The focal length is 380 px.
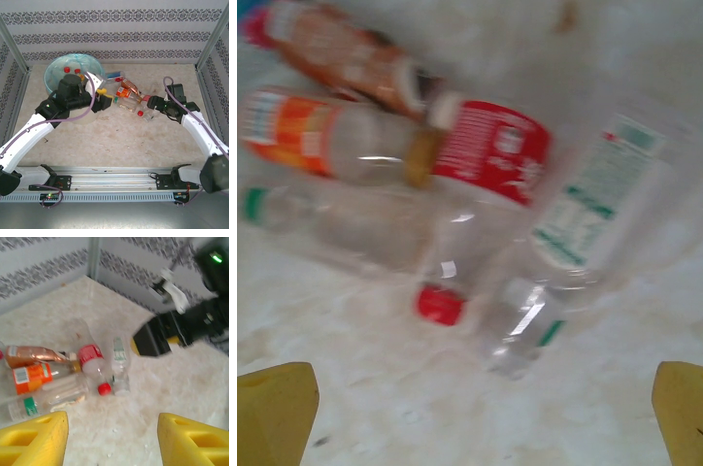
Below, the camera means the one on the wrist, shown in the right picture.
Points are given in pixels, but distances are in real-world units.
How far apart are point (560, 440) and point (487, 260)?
0.391 feet

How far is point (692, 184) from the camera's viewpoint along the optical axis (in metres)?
0.218

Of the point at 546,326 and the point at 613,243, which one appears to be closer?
the point at 613,243

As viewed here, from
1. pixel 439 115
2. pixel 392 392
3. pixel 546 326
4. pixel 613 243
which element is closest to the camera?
pixel 613 243

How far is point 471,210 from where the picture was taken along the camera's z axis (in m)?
0.267

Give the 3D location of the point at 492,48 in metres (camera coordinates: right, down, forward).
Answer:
(0.017, -0.136, 0.281)

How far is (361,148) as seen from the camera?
0.258 m

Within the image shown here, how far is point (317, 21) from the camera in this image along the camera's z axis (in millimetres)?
267

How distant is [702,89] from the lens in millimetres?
223

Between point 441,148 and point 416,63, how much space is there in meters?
0.070

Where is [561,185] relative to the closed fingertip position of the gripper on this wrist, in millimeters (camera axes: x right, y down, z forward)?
(41, -59, 93)

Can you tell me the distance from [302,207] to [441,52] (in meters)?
0.161

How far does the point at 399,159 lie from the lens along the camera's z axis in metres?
0.254

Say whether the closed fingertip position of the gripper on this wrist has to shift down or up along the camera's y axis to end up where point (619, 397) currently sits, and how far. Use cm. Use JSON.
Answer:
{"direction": "down", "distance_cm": 5.9}

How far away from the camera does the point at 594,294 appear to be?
0.230 metres

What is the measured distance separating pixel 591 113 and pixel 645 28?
0.064 metres

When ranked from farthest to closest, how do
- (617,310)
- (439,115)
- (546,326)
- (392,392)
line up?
(392,392) → (439,115) → (617,310) → (546,326)

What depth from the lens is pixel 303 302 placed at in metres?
0.313

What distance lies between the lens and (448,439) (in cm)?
25.2

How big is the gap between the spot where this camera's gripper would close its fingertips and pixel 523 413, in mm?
165

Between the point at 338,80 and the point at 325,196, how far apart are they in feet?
0.288

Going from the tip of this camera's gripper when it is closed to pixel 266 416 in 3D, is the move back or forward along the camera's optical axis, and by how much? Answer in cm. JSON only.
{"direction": "back", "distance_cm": 1.8}

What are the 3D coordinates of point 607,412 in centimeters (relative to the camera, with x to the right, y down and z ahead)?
(8.0, 10.5, 21.8)

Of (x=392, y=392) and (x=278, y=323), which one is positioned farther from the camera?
(x=278, y=323)

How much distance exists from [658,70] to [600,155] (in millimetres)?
105

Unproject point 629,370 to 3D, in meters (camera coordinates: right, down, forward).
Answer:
(0.093, 0.080, 0.217)

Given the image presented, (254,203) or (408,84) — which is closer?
(408,84)
